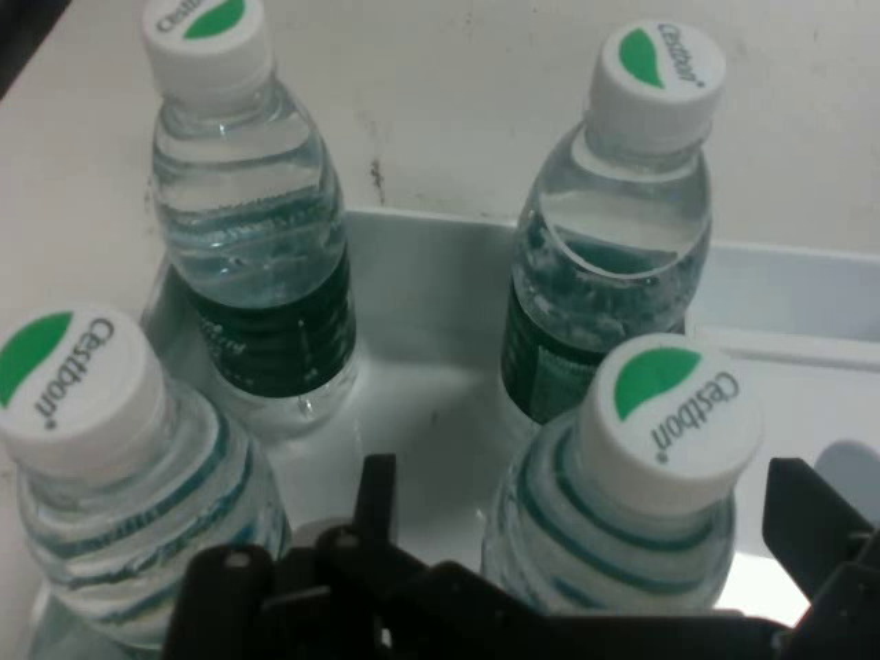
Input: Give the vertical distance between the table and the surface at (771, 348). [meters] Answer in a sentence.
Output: It's 0.080 m up.
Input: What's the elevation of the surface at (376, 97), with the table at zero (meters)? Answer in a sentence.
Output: It's 0.000 m up.
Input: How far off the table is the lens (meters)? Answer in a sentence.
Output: It's 0.324 m up.
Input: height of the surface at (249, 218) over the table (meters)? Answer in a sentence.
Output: Its height is 0.133 m.
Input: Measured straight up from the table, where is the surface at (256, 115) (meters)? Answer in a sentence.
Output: Its height is 0.163 m.
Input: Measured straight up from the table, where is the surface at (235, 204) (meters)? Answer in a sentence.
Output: It's 0.138 m up.
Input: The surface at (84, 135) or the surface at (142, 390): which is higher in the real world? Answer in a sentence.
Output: It's the surface at (142, 390).
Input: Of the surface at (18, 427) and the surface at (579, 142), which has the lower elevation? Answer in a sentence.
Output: The surface at (579, 142) is lower.
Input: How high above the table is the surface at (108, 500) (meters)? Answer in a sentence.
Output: Its height is 0.164 m.
